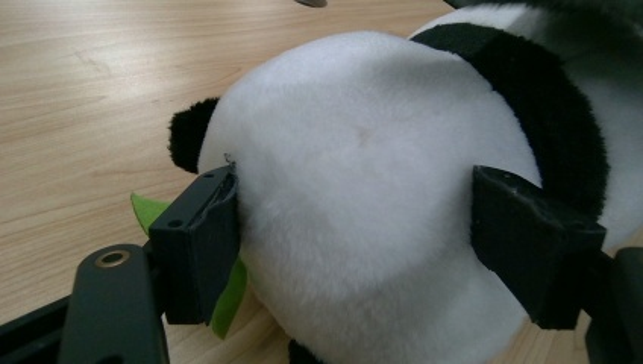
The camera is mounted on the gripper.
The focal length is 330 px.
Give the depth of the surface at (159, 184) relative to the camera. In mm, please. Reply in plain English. The camera sees the surface at (159, 184) at a depth of 177 mm.
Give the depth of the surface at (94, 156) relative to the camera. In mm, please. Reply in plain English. The camera sees the surface at (94, 156) at a depth of 177 mm.
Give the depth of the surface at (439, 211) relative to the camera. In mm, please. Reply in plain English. The camera sees the surface at (439, 211) at a depth of 85 mm.
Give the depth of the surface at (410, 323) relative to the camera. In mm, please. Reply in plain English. The camera sees the surface at (410, 323) at a depth of 81 mm.
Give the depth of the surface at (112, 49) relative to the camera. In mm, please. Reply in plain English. The camera sees the surface at (112, 49) at a depth of 234 mm.
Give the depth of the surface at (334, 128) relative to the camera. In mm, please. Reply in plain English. The camera sees the surface at (334, 128) at a depth of 87 mm.
